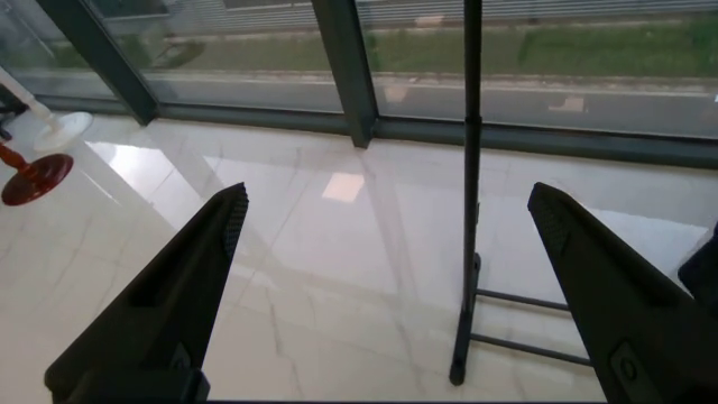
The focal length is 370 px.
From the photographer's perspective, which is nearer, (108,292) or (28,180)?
(108,292)

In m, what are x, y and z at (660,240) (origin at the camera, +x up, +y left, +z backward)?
(-0.100, -0.942, -1.104)

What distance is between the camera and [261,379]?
1103 mm

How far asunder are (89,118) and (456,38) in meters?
2.322

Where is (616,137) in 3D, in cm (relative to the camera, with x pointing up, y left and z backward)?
(25.7, -96.2, -131.4)

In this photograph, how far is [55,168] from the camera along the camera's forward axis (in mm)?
2053

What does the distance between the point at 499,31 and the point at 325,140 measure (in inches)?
33.62

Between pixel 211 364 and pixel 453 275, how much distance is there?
2.702 feet

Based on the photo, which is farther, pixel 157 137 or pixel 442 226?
pixel 157 137

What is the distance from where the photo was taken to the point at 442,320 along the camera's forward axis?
43.29 inches

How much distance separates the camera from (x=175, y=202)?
1.679m

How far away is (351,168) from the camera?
157.1cm

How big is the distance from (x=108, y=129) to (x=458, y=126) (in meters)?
2.084

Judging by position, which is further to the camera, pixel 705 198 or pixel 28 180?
pixel 28 180

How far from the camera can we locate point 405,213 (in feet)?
4.485

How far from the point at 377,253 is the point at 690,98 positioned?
3.701ft

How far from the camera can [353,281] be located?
1.242 meters

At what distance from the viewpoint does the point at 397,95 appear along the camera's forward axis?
154.7 cm

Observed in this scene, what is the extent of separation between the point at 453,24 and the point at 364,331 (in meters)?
1.063

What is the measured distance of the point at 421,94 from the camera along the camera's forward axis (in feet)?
4.925

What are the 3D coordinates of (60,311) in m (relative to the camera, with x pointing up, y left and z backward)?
(-0.408, 1.156, -1.435)

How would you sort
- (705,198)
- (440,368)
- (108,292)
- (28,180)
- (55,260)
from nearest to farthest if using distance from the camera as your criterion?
(440,368) < (705,198) < (108,292) < (55,260) < (28,180)

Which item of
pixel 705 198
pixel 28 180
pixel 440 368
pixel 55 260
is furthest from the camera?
pixel 28 180
